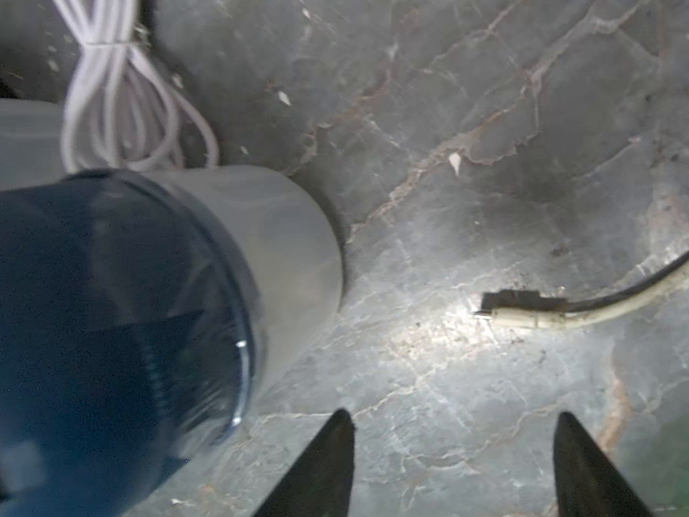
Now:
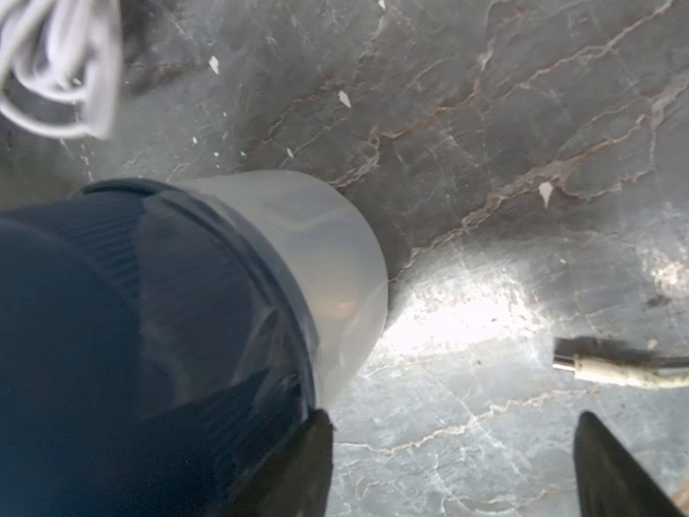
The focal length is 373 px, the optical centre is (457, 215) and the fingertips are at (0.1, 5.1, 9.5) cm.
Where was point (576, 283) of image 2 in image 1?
[490, 242]
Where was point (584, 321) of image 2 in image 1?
[501, 275]
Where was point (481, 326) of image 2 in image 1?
[416, 290]
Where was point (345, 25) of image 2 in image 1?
[278, 35]
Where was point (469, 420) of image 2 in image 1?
[416, 379]
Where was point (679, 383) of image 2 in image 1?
[582, 322]
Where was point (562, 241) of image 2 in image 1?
[474, 204]
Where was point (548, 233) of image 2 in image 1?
[461, 198]
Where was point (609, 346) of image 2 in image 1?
[525, 296]
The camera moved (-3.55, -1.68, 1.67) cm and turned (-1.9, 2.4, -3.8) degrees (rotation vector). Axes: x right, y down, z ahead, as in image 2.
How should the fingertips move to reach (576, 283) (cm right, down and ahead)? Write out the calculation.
Same point in image 1: (490, 242)
Lens distortion: small
With the camera's turn undone = (490, 242) rotated by (1.9, -2.4, 3.8) degrees = (473, 231)
Shift in x = 473 − 576 = -103 px
Pixels from centre = 473 − 457 = 16 px
Depth = (focal length × move right − pixels from centre × move ahead) / shift = (373 × (-3.55) − 16 × 1.67) / (-103) = (-1324.15 − 26.72) / (-103) = -1350.87 / (-103) = 13.1 cm
Right of the camera = (x − centre x) × depth / focal length = (576 − 457) × 13.1 / 373 = 4.2 cm
Down from the camera = (y − centre y) × depth / focal length = (283 − 215) × 13.1 / 373 = 2.4 cm
From the fingertips = (right, down, depth) − fingertips = (4.2, 2.4, 13.1) − (0.1, 5.1, 9.5) = (4.1, -2.7, 3.6) cm
Would closing now pinch that exact spot? no
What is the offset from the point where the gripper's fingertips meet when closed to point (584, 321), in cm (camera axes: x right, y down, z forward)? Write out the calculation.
Same point in image 1: (501, 275)
Lens distortion: small
With the camera's turn undone = (501, 275) rotated by (1.9, -2.4, 3.8) degrees = (481, 264)
Shift in x = 481 − 584 = -103 px
Pixels from centre = 481 − 457 = 24 px
Depth = (focal length × move right − pixels from centre × move ahead) / shift = (373 × (-3.55) − 24 × 1.67) / (-103) = (-1324.15 − 40.08) / (-103) = -1364.23 / (-103) = 13.2 cm
Right of the camera ≈ 4.5 cm
Down from the camera ≈ 3.5 cm
From the fingertips = (right, down, depth) − fingertips = (4.5, 3.5, 13.2) − (0.1, 5.1, 9.5) = (4.4, -1.6, 3.7) cm
Would closing now pinch that exact spot? no
